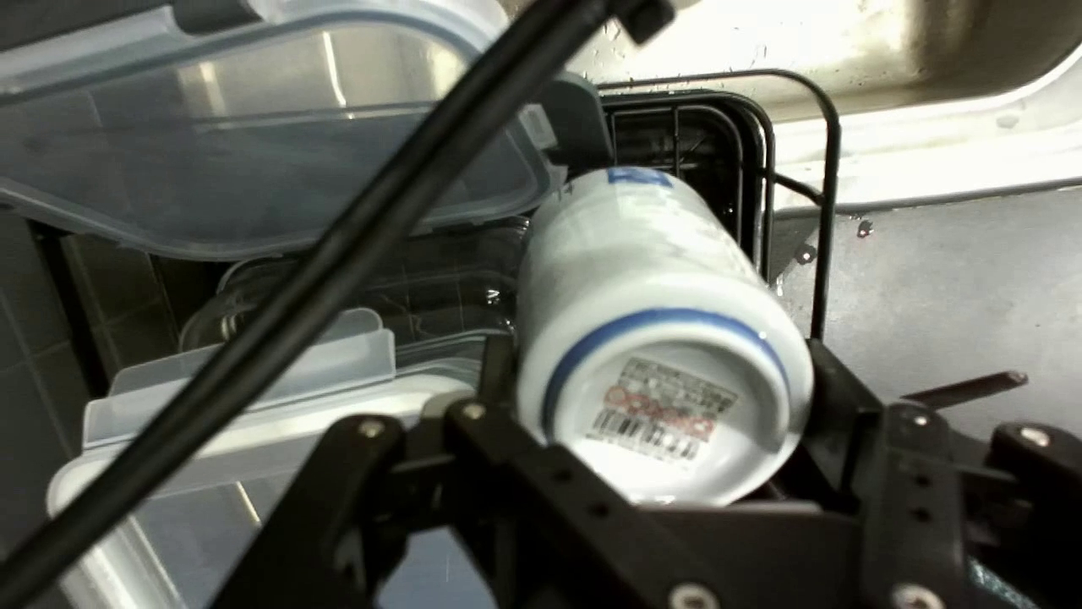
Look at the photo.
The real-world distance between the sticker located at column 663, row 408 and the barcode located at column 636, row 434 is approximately 9 millimeters.
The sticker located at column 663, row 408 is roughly 27 millimeters across.
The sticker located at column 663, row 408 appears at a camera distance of 142 millimeters.
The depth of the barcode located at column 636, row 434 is 145 millimeters.
